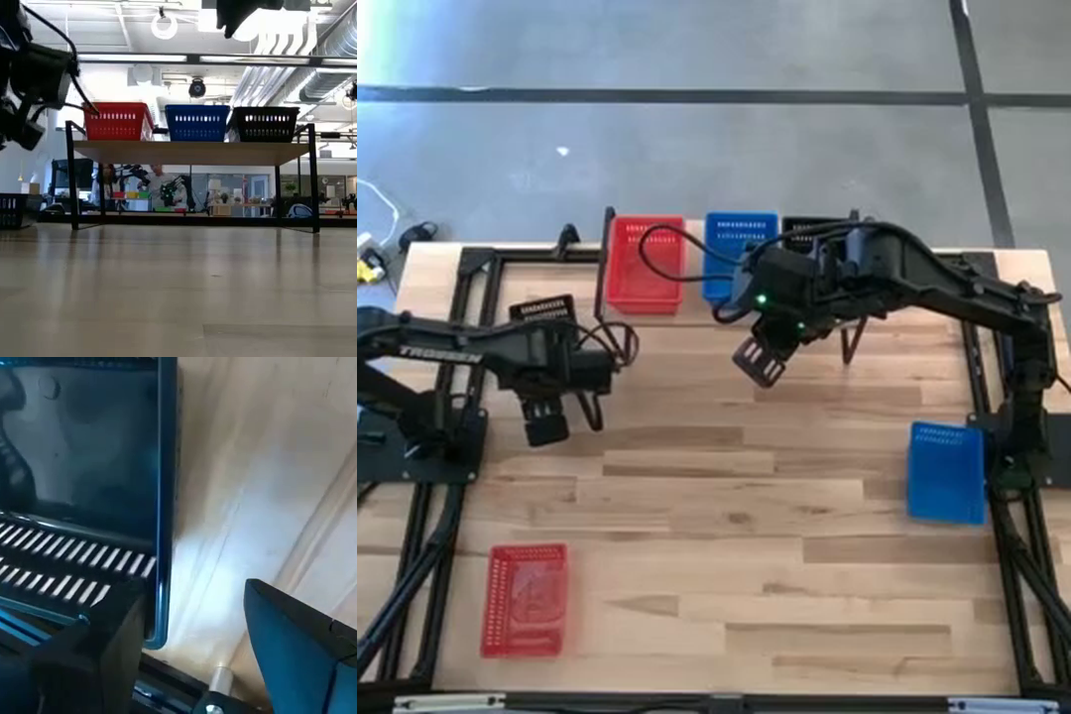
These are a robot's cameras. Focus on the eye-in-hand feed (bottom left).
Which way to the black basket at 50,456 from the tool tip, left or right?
Left, as far as I can tell.
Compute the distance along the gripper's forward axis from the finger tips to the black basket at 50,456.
It's 3.0 inches.
